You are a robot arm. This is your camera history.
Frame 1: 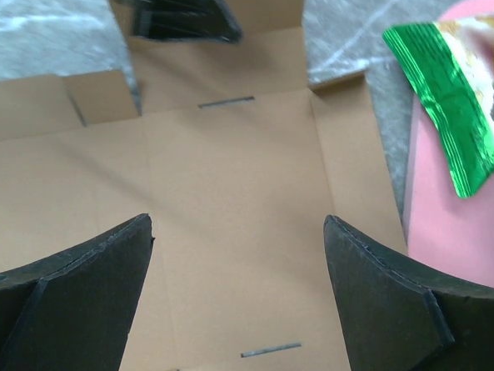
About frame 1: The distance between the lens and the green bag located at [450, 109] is 29.2 cm.
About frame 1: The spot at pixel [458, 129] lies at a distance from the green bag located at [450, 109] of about 2.0 cm.
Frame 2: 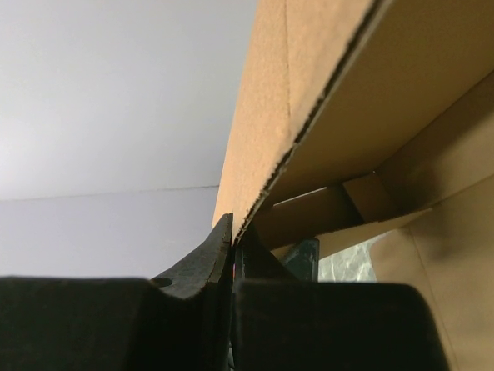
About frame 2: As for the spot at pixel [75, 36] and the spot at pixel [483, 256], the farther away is the spot at pixel [75, 36].
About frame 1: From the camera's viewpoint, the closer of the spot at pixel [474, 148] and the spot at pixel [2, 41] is the spot at pixel [474, 148].
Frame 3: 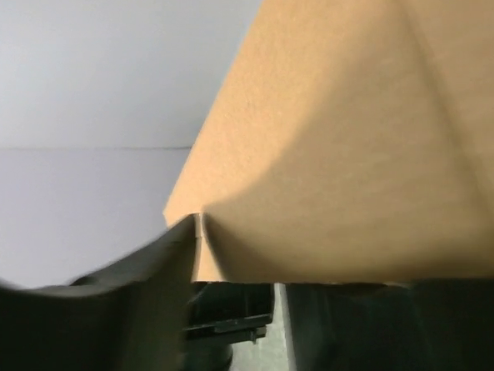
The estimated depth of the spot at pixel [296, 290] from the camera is 9.9 cm.
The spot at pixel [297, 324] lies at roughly 9.8 cm from the camera.
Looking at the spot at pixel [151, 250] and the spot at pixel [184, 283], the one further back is the spot at pixel [184, 283].
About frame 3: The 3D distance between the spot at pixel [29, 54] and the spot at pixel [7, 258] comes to 43.4 cm.
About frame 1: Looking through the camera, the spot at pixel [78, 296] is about 8.6 cm away.
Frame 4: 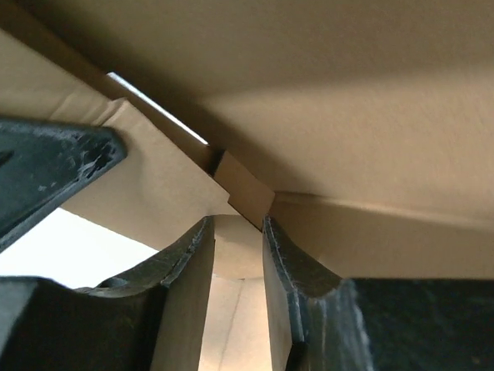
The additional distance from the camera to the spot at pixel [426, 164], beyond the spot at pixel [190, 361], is 3.1 cm.
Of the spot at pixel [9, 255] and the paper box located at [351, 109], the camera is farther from the spot at pixel [9, 255].
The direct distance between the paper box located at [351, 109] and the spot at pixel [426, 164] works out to 3.9 cm.
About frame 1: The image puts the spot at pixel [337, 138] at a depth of 35.6 cm.
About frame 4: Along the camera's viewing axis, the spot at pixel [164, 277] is 7.9 cm out.
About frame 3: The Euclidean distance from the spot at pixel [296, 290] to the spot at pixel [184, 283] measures 4.4 cm.
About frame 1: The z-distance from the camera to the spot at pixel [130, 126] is 34.4 cm.
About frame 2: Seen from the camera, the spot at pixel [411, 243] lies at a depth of 32.1 cm.
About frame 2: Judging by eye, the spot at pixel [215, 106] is 70.6 cm from the camera.
